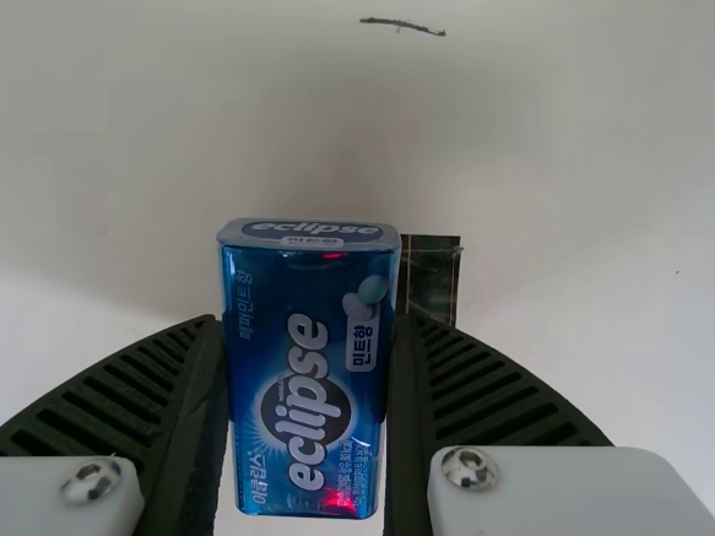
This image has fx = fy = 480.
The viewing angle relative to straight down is 14 deg.
